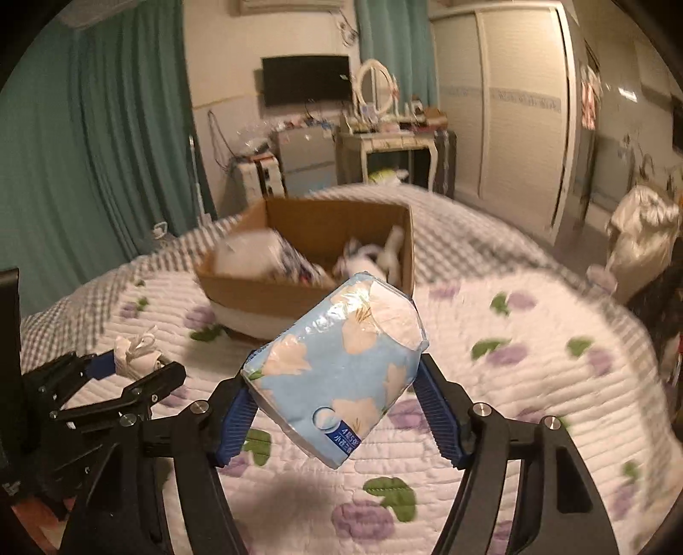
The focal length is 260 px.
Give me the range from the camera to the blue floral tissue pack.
The camera is 9 cm from the blue floral tissue pack.
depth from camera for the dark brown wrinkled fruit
I'd need a view that shows the dark brown wrinkled fruit, and this one doesn't.
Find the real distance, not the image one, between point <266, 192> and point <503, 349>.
Approximately 169 cm.
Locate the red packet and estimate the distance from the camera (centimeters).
I can't answer that: there isn't a red packet in the photo.
